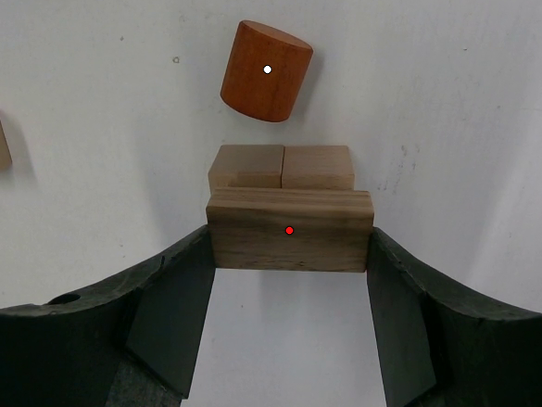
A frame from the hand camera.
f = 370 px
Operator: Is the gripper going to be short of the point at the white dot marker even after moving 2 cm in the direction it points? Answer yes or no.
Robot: yes
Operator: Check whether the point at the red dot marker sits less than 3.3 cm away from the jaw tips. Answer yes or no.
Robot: yes
